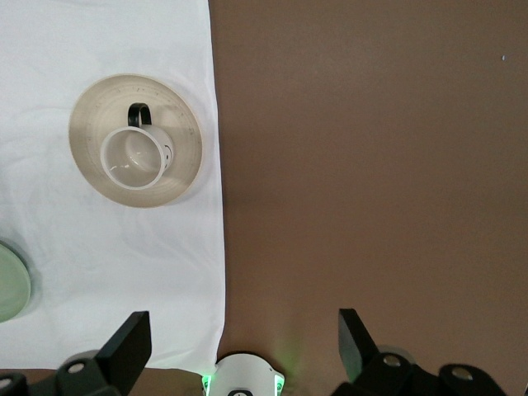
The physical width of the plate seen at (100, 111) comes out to 223 mm.
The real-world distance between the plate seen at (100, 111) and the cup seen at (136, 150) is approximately 85 mm.
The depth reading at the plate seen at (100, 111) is 534 mm.
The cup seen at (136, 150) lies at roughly 557 mm from the camera.
